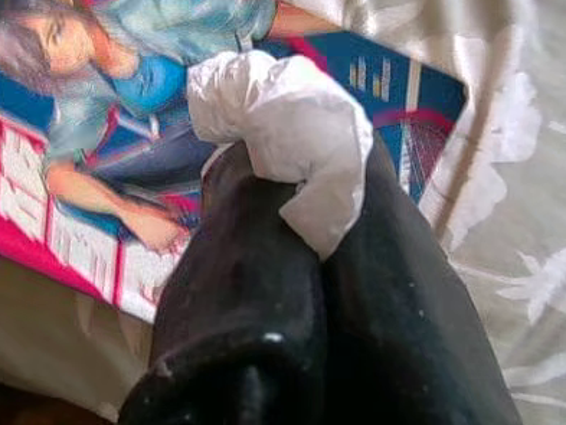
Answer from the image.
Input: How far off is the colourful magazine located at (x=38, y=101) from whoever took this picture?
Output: 23.3 centimetres.
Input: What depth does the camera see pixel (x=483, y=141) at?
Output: 25.6 centimetres.
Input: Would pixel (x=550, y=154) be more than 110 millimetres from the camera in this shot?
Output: Yes.
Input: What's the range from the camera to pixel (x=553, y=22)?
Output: 26.6 centimetres.
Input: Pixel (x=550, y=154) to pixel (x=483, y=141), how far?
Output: 3.3 centimetres.
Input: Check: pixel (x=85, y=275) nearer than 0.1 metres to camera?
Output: No.
